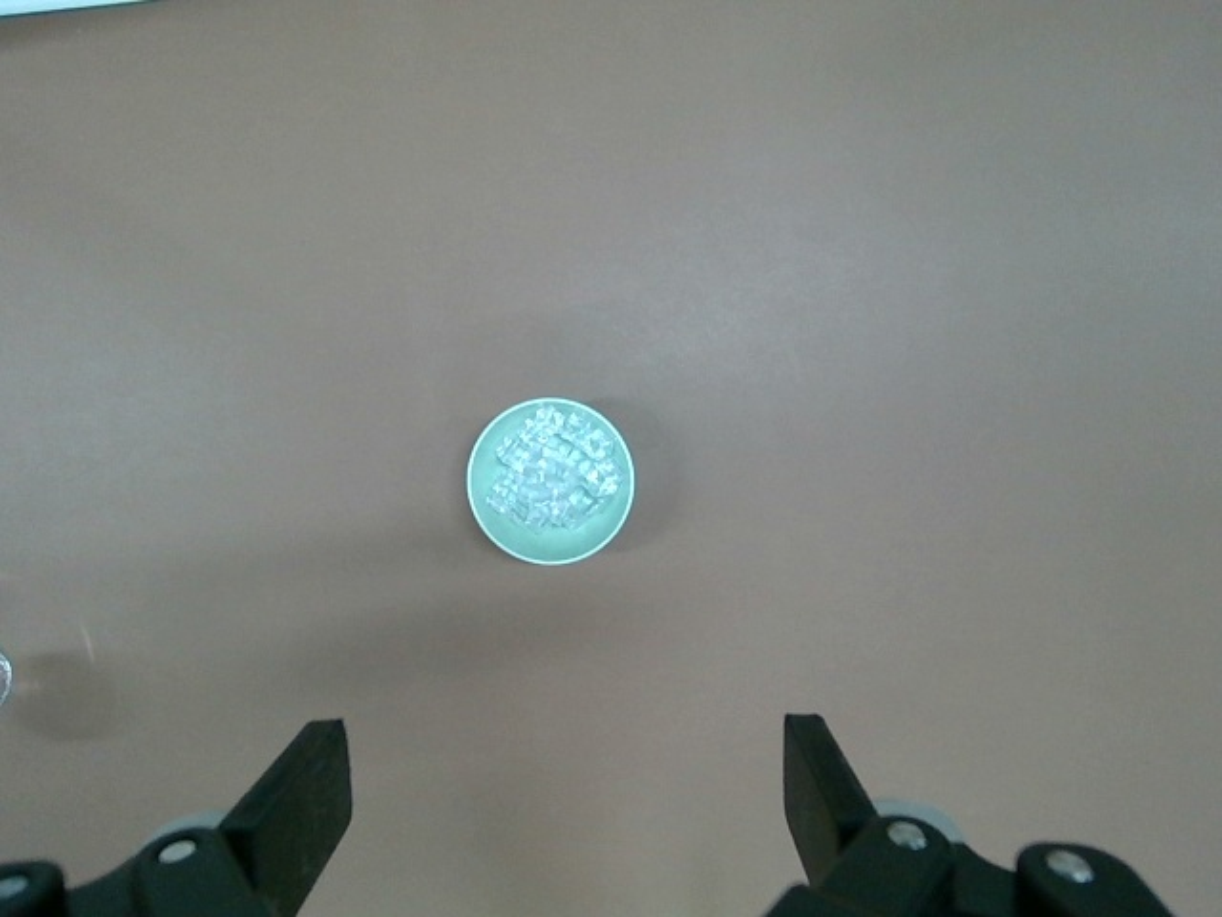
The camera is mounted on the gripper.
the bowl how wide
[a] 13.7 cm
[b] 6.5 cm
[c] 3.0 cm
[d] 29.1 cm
a
